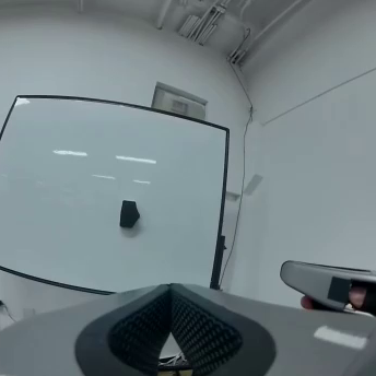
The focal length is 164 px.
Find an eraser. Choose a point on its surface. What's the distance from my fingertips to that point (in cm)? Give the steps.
Where the fingertips would meet: pixel (183, 282), depth ≈ 11.0 cm
Eraser: pixel (130, 215), depth ≈ 65.6 cm
Forward = object depth − fingertip depth = 65.6 − 11.0 = 54.6 cm
Right of the fingertips ≈ -17.6 cm
Down from the fingertips ≈ -1.4 cm
Straight-line distance = √(forward² + right² + down²) = √(54.6² + (-17.6)² + (-1.4)²) = 57.4 cm
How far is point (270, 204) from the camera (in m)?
1.165
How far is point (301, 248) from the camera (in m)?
0.886
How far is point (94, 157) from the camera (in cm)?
68.1
